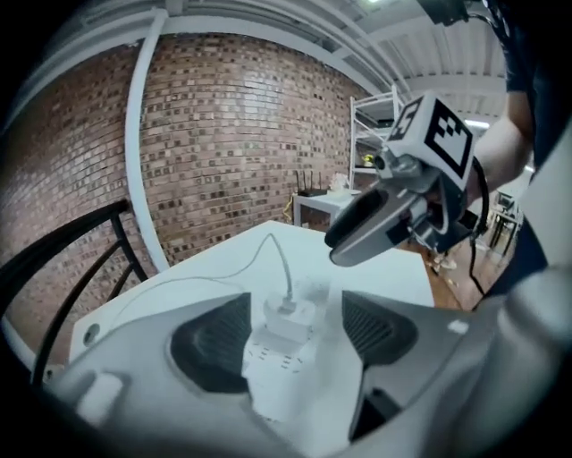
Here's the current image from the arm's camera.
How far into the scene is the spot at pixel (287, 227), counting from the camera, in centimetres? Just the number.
51.5

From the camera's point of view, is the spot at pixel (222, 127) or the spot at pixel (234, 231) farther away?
spot at pixel (234, 231)

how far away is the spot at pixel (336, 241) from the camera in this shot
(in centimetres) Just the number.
17.1

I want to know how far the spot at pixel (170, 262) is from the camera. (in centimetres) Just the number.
84.5

